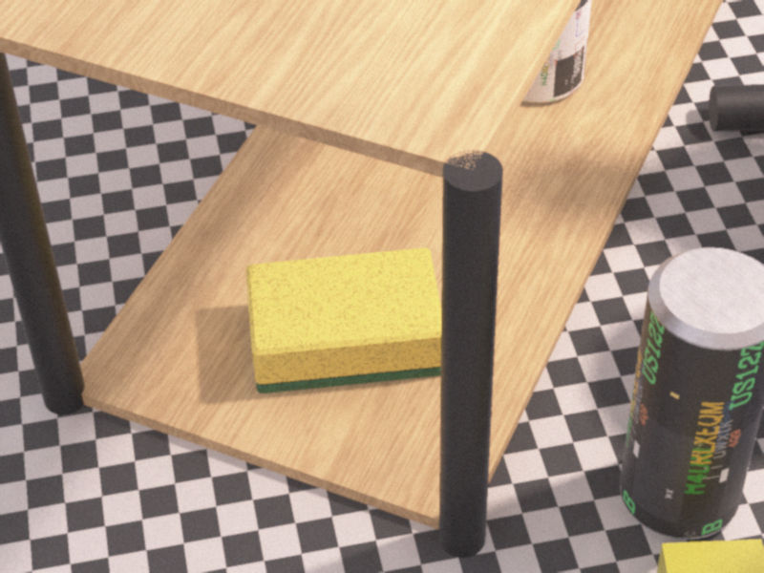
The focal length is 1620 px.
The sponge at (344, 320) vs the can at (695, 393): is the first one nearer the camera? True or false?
false
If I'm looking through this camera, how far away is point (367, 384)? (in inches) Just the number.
29.8
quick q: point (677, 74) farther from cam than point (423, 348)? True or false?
true
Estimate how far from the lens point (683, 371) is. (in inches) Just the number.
24.5
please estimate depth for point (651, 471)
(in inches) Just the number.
26.6
